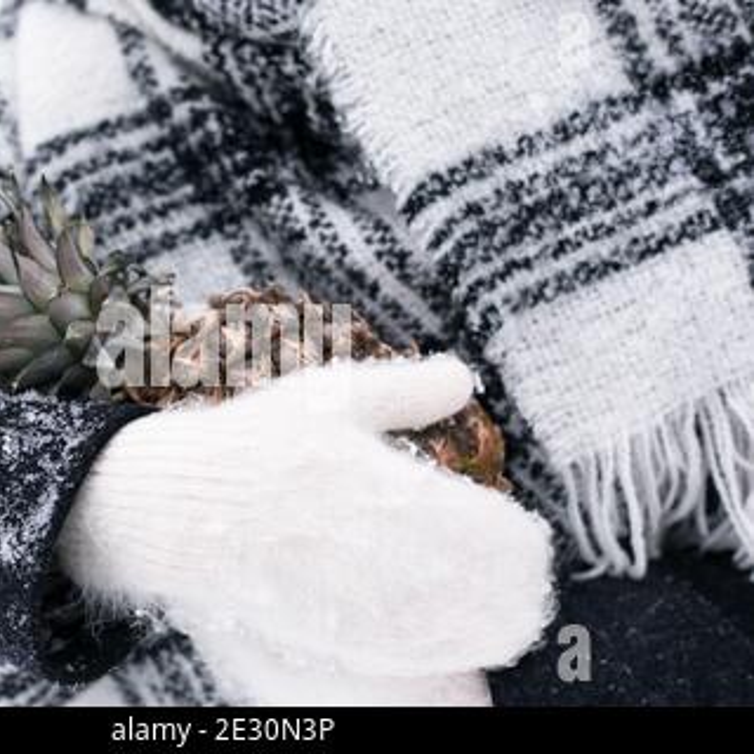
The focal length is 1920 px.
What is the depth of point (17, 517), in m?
0.791
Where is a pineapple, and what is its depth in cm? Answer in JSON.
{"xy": [45, 300], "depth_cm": 81.3}
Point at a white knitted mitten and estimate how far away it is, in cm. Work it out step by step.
Position in the image: (314, 526)
Opposite edges: (83, 488), (550, 564)
Span in the image = √((550 − 83)² + (564 − 488)²) = 473 px
Real span ≈ 19.0 cm
Depth = focal length × real span ÷ span in the image = 1920 × 19.0 ÷ 473 = 77.1 cm
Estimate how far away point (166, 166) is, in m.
0.938
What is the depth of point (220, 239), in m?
0.943
